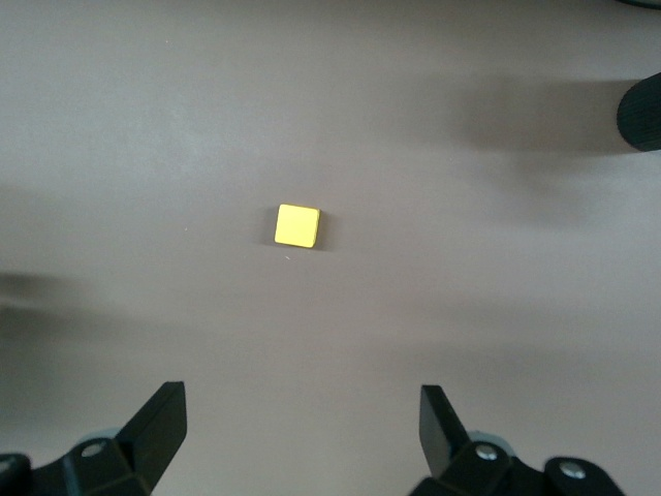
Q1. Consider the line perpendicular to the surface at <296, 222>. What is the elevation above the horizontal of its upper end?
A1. about 88 degrees

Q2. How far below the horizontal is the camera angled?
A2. about 83 degrees

